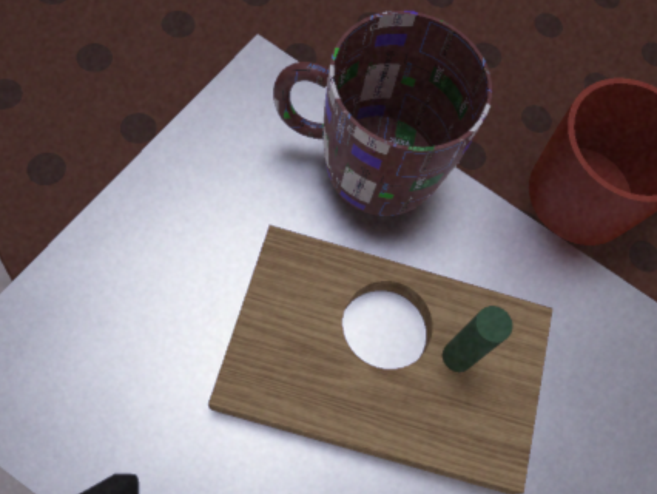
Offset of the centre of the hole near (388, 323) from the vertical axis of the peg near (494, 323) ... 4.3 centimetres
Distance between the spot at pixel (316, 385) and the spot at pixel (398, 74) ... 19.0 centimetres
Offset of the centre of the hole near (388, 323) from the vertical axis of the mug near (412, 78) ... 10.9 centimetres
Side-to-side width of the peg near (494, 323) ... 1.8 centimetres
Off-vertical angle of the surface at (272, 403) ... 90 deg
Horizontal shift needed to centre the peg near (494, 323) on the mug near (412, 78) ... 13.2 centimetres
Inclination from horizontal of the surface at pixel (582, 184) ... 88 deg
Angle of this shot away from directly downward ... 23 deg
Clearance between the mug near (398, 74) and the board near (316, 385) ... 2.9 centimetres
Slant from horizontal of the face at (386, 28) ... 90 deg
